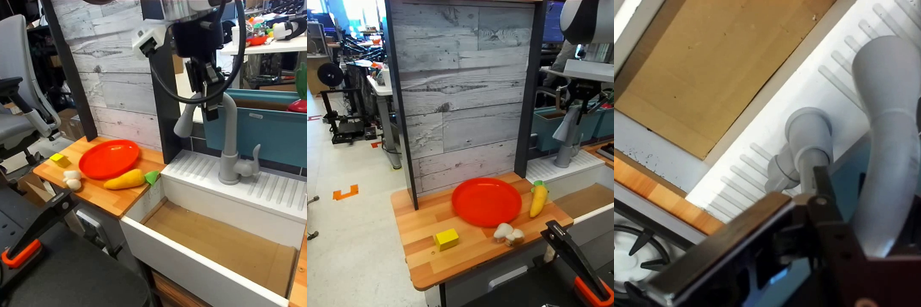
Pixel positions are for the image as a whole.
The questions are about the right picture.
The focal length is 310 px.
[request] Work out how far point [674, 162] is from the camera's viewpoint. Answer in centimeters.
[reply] 43.4
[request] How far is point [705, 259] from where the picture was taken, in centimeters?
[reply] 9.3
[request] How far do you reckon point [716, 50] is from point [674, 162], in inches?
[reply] 6.2
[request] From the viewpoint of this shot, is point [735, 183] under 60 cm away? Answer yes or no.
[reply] Yes.
